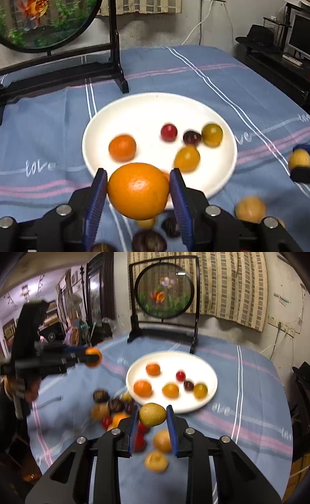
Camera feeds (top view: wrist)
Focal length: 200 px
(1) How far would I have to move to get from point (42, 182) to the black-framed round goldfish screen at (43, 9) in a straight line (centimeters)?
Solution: about 37.1 cm
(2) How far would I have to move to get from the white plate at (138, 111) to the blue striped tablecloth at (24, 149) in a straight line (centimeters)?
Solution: about 23.9 cm
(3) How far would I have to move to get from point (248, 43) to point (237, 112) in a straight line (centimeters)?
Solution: about 98.2 cm
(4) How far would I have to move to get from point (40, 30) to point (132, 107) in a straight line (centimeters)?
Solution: about 28.8 cm
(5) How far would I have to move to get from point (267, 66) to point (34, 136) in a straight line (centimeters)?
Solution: about 125.8 cm
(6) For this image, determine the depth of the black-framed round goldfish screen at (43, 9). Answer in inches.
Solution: about 13.6 in
